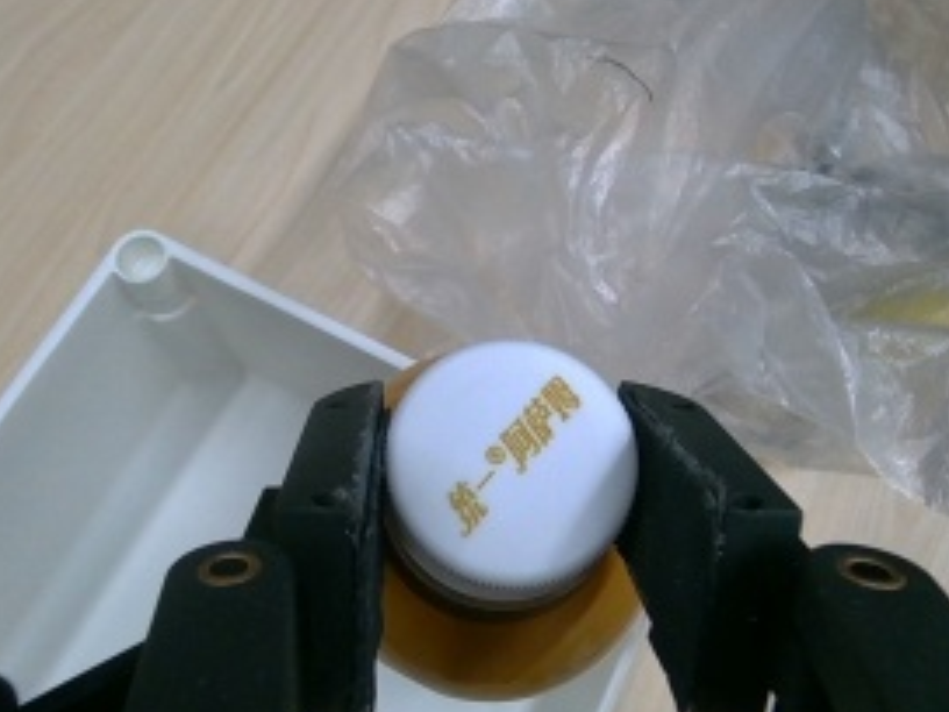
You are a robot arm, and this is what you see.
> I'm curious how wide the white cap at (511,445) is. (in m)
0.030
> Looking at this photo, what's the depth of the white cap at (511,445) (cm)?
9.2
